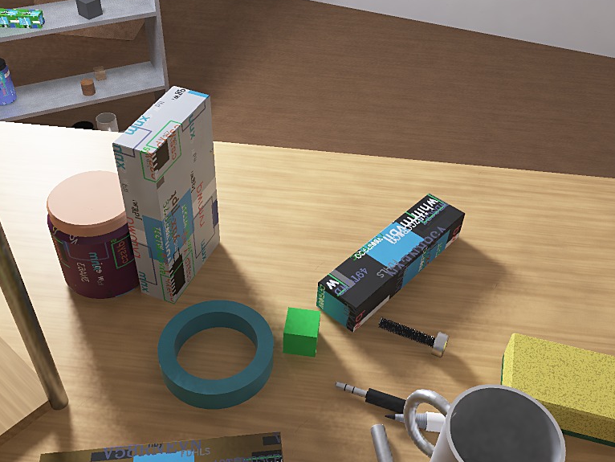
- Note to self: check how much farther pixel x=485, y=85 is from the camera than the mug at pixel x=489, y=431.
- by 220.6 cm
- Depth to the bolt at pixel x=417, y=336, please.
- Its depth is about 62.7 cm.
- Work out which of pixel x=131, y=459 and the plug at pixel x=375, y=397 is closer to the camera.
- Pixel x=131, y=459 is the nearer one.
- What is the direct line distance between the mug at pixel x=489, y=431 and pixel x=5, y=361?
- Estimated: 42.3 cm.
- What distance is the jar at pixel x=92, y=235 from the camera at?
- Maybe 59.9 cm.
